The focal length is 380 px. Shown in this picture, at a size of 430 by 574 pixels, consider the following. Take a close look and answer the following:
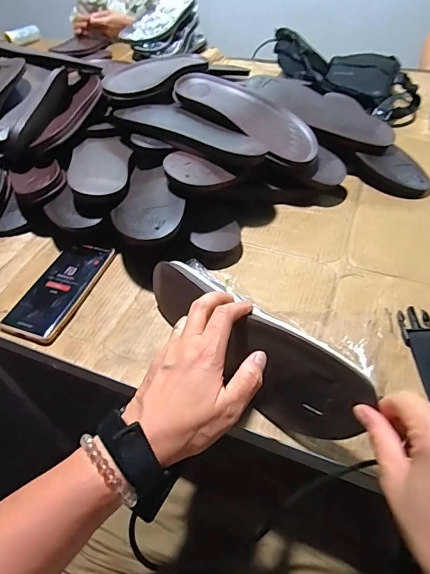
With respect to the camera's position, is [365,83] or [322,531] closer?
[322,531]

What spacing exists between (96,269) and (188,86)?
1.181ft

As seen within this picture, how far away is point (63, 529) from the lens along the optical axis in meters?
0.26

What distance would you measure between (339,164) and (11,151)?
1.727 ft

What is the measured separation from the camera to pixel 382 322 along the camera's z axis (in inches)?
17.94

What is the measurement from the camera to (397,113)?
81.5 centimetres

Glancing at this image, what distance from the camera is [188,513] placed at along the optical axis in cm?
43.3

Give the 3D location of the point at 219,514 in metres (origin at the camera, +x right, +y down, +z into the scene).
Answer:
(0.004, 0.251, 0.432)

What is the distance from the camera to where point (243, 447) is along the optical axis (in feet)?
1.50

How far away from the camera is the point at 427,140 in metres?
0.73

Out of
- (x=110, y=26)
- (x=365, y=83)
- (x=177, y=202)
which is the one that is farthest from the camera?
(x=110, y=26)

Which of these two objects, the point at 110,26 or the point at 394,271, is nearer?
the point at 394,271

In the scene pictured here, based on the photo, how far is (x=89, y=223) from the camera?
528mm

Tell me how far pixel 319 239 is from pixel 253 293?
0.474ft

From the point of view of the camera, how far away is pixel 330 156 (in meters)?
0.62

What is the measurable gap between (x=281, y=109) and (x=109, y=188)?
31.9 cm

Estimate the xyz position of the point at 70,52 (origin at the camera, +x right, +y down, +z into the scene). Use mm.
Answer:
(-410, -666, 1055)

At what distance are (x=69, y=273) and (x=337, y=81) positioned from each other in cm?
71.0

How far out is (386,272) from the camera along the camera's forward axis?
502 mm

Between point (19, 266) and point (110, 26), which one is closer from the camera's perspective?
point (19, 266)

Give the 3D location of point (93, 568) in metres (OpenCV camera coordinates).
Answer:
(-0.125, 0.289, 0.402)

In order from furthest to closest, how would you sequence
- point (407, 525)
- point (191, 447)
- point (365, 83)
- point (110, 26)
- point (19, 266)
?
1. point (110, 26)
2. point (365, 83)
3. point (19, 266)
4. point (191, 447)
5. point (407, 525)

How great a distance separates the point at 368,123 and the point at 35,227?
1.898 feet
